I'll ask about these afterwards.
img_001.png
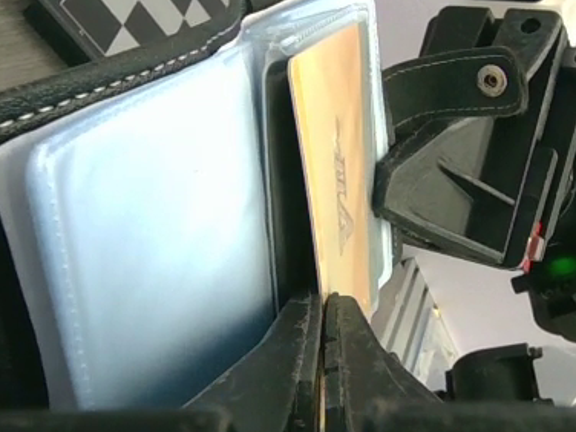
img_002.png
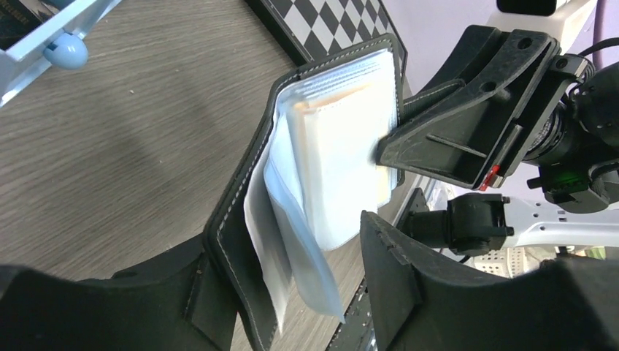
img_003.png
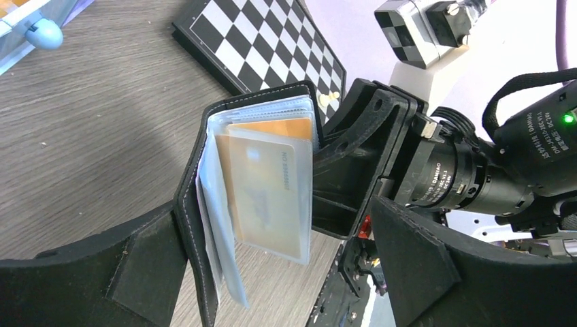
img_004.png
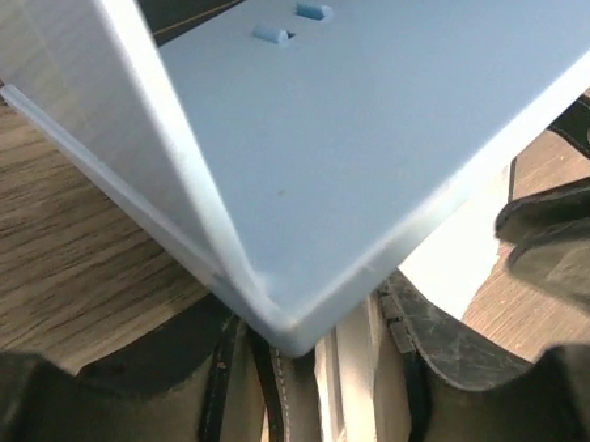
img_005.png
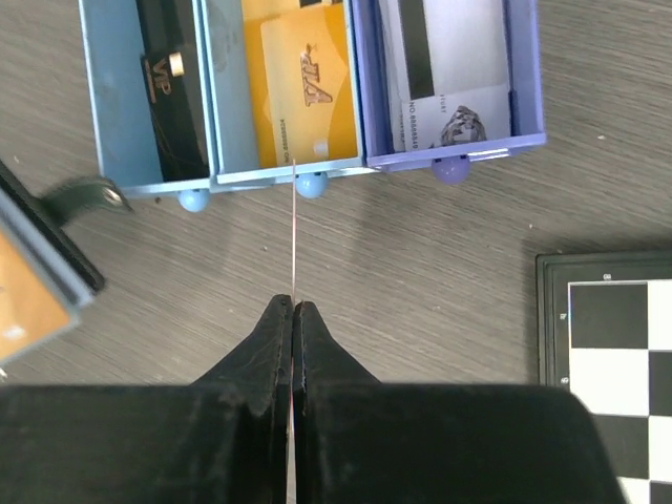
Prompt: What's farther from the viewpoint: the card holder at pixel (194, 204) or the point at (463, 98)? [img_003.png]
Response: point at (463, 98)

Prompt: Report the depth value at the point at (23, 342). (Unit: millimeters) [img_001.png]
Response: 88

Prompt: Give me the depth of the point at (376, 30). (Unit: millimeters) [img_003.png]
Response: 622

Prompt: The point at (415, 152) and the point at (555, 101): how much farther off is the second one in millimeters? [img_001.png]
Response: 53

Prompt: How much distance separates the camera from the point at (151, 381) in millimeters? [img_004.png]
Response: 69

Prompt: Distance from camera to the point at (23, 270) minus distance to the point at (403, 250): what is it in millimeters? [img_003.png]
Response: -56

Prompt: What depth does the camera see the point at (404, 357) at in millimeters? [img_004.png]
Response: 79

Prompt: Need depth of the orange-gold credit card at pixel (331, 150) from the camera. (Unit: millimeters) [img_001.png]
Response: 151

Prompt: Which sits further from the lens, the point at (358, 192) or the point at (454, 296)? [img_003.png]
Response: point at (358, 192)

